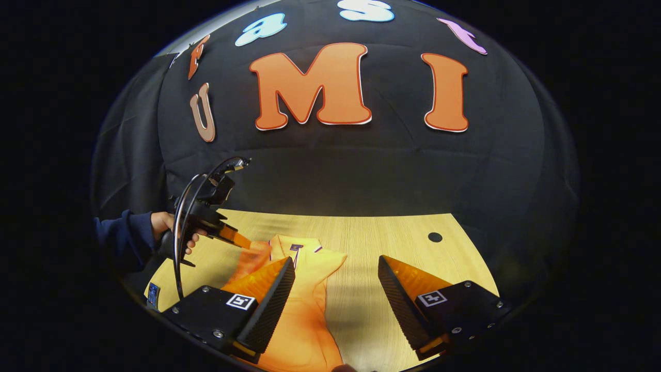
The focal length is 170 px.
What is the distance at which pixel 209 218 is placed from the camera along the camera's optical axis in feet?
0.782

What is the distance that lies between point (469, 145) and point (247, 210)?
946 mm

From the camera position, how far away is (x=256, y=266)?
0.386 m

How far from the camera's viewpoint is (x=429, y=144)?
423 millimetres

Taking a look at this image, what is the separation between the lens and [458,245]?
1.304ft

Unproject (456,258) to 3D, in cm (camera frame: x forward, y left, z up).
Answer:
(35.2, -37.4, -22.7)

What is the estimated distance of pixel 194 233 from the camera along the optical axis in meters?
0.225

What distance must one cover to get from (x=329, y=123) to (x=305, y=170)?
192 mm

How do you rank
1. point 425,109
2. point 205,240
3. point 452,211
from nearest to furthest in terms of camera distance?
point 425,109 → point 205,240 → point 452,211

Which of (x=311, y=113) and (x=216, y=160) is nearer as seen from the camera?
(x=311, y=113)

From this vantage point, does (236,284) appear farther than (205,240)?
No

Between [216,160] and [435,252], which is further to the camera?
[216,160]

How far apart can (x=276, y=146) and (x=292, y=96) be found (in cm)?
18.9

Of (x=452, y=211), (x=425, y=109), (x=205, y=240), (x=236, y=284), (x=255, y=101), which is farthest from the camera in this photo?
(x=452, y=211)

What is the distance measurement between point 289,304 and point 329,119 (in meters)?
0.539

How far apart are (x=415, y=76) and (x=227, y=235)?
0.643 metres

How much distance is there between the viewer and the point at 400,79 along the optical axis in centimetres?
32.3

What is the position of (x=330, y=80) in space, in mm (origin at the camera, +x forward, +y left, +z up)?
(354, 3, 336)

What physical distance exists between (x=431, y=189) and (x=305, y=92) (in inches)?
21.28

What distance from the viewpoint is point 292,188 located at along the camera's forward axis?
593 mm

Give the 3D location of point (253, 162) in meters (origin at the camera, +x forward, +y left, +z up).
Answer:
(0.546, 0.279, 0.116)

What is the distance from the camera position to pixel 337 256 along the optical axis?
0.432 meters

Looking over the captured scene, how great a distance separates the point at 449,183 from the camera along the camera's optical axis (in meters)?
0.488
